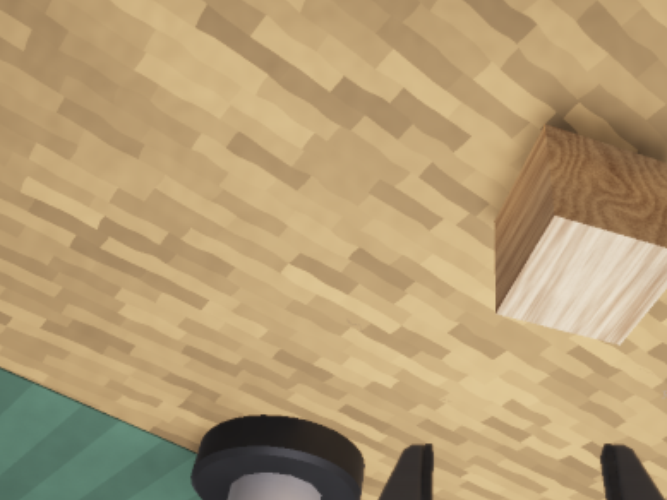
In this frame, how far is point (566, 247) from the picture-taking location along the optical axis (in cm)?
20.9

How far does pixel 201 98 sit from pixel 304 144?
0.116 feet

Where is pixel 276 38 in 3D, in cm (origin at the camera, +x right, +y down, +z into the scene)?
(-1.6, -6.4, 22.9)

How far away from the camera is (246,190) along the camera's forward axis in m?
0.274

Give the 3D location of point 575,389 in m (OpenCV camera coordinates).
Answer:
(0.114, 0.067, 0.331)

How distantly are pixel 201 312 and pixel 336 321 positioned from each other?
0.058 m

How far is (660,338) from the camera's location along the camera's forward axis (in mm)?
298

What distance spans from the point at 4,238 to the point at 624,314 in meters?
0.238

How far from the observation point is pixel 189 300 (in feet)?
1.057

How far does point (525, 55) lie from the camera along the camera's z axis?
0.218m

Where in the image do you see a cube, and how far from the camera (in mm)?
[587,237], 205 mm

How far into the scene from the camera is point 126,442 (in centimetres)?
41.1

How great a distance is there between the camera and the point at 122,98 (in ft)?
0.834

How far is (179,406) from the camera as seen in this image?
382 mm
